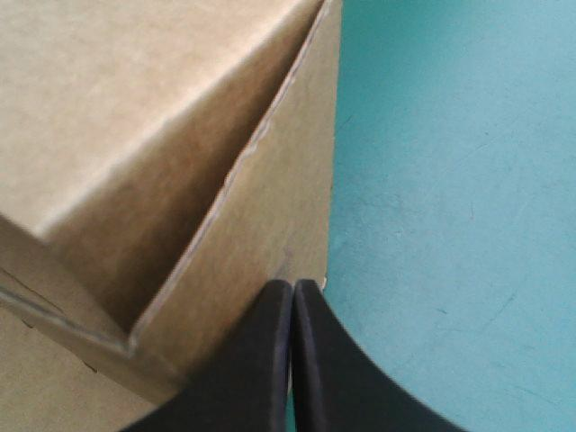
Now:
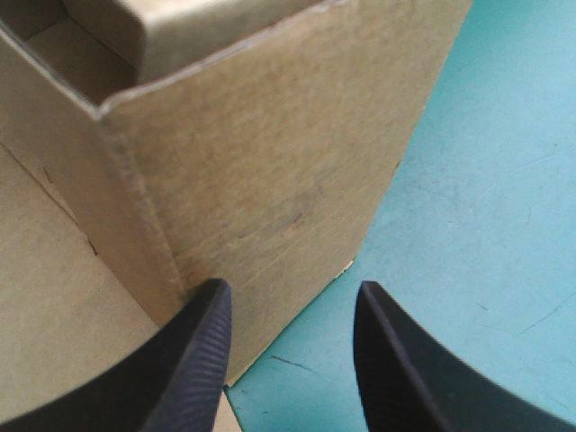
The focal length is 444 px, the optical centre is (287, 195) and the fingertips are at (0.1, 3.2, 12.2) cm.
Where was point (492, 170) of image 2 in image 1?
[430, 172]
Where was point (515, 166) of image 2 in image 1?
[451, 163]
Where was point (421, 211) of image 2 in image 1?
[370, 227]
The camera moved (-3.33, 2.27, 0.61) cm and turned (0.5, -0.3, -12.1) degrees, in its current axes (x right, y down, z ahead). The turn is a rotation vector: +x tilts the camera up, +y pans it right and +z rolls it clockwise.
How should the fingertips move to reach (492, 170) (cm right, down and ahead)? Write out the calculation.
Match in image 1: (430, 172)
Lens distortion: small
Corrected for the turn = (430, 172) rotated by (-0.5, 0.3, 12.1) degrees = (434, 207)
Disparity in x = 434 - 492 = -58 px
Pixels from centre = 434 - 287 = 147 px
Depth = (focal length * move right - pixels from centre * move ahead) / disparity = (444 * (-3.33) - 147 * 0.61) / (-58) = (-1478.52 - 89.67) / (-58) = -1568.19 / (-58) = 27.0 cm
Right of the camera = (x - centre x) * depth / focal length = (492 - 287) * 27.0 / 444 = 12.5 cm
Down from the camera = (y - centre y) * depth / focal length = (170 - 195) * 27.0 / 444 = -1.5 cm
Offset = (right, down, depth) - fingertips = (12.5, -1.5, 27.0) - (0.1, 3.2, 12.2) = (12.4, -4.7, 14.8) cm
Between the fingers? no
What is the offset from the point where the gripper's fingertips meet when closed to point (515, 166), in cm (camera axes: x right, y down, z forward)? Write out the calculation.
Match in image 1: (451, 163)
Lens distortion: small
Corrected for the turn = (451, 163) rotated by (-0.5, 0.3, 12.1) degrees = (456, 202)
Disparity in x = 456 - 515 = -59 px
Pixels from centre = 456 - 287 = 169 px
Depth = (focal length * move right - pixels from centre * move ahead) / disparity = (444 * (-3.33) - 169 * 0.61) / (-59) = (-1478.52 - 103.09) / (-59) = -1581.61 / (-59) = 26.8 cm
Right of the camera ≈ 13.6 cm
Down from the camera ≈ -1.7 cm
Offset = (right, down, depth) - fingertips = (13.6, -1.7, 26.8) - (0.1, 3.2, 12.2) = (13.5, -4.9, 14.6) cm
Between the fingers? no
